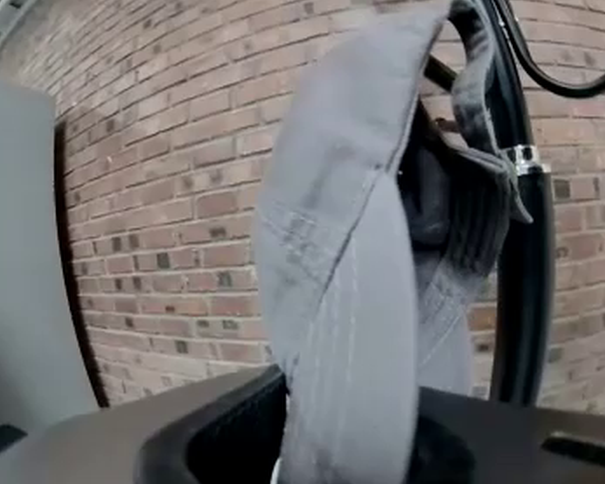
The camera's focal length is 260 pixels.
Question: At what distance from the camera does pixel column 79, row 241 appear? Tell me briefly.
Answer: The camera sees pixel column 79, row 241 at a depth of 0.699m.

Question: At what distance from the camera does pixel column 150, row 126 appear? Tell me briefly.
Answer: The camera sees pixel column 150, row 126 at a depth of 0.595m.

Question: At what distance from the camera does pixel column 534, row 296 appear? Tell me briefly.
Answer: The camera sees pixel column 534, row 296 at a depth of 0.169m.

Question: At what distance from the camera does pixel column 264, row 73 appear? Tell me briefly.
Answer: The camera sees pixel column 264, row 73 at a depth of 0.517m.

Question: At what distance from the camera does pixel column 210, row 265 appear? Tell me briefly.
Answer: The camera sees pixel column 210, row 265 at a depth of 0.585m.

